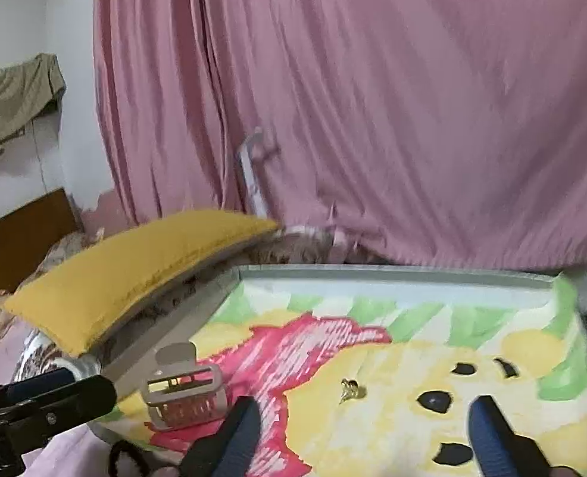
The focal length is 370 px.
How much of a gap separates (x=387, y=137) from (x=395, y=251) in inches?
16.41

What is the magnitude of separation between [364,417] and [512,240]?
1122 millimetres

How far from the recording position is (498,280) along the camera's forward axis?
293mm

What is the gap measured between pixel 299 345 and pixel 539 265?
1.108 meters

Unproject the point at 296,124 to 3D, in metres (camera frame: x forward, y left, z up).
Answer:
(1.336, 0.000, 0.429)

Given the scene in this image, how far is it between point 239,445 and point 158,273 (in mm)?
590

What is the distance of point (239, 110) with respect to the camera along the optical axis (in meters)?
1.435

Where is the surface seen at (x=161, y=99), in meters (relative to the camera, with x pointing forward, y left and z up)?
(1.584, 0.645, 0.675)

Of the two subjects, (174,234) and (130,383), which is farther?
(174,234)

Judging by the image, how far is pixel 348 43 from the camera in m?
1.123

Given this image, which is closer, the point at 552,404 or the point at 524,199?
the point at 552,404

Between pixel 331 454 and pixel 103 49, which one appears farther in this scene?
pixel 103 49

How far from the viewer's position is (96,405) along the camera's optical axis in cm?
14.0

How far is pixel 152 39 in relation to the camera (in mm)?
1460

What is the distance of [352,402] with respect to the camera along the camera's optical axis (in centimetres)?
22.2

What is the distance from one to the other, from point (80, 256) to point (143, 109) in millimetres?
1180

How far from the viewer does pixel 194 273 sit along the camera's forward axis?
0.716 meters

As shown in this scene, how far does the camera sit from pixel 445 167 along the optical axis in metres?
1.121

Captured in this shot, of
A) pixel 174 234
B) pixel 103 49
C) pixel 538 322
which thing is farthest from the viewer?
pixel 103 49

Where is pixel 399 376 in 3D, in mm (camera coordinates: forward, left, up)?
(235, -73, -96)

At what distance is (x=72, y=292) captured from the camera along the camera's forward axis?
1.876 ft

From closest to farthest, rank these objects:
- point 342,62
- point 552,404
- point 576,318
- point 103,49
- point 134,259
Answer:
point 552,404
point 576,318
point 134,259
point 342,62
point 103,49

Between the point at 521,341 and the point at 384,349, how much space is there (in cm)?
11.2
